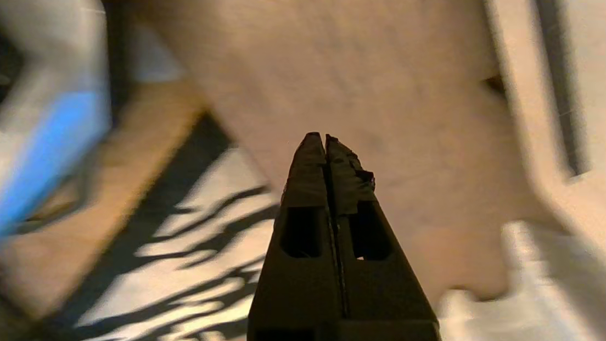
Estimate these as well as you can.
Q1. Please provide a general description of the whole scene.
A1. A dark pair of jaws points into the view from the bottom edge, in front of a blurred brown area. A black-and-white striped item lies at the lower left, with something blue at the left edge. Pale shapes, one with a dark line along it, appear on the right.

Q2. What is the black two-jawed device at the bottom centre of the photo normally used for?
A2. Gripping and holding objects

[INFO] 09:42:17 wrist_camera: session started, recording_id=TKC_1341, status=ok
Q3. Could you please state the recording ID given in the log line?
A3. TKC_1341

Q4. Depth of the spot at (57, 55) from the viewer? Answer in a sentence.
A4. The spot at (57, 55) sits about 351 mm away.

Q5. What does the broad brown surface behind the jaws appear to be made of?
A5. It appears to be made of wood or cardboard, although the blur makes this uncertain.

